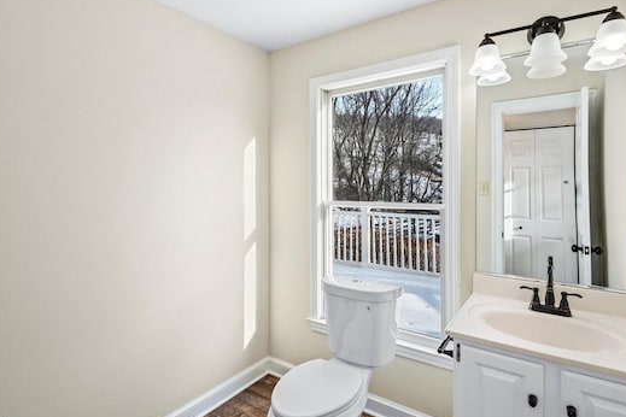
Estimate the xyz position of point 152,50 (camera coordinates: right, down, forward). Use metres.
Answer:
(-0.88, -0.87, 1.99)

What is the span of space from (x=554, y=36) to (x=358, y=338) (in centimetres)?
168

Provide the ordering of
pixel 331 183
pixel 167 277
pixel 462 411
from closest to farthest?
1. pixel 462 411
2. pixel 167 277
3. pixel 331 183

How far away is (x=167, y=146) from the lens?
2092 millimetres

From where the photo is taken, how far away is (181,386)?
2.23 metres

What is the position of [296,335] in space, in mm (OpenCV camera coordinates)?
(-122, 905, 2714)

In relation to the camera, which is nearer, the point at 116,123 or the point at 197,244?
the point at 116,123

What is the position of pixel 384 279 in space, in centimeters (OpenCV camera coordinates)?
(58, 57, 309)

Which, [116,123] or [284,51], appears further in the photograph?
[284,51]

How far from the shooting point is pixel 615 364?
1218 millimetres

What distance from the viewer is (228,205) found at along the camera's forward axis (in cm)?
247

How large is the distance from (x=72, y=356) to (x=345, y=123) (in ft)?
6.71

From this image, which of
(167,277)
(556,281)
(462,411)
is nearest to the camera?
(462,411)

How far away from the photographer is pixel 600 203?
1.69 meters

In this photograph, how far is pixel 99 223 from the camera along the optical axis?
5.96ft

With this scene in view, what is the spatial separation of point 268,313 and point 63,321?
142 cm

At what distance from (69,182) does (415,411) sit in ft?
7.17

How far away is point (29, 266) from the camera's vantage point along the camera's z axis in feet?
5.22

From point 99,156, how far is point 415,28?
6.04 ft

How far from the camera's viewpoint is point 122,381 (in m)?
1.95

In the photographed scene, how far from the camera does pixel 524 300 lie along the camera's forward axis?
182 centimetres

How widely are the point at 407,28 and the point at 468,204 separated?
1083mm

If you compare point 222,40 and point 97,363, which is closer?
point 97,363
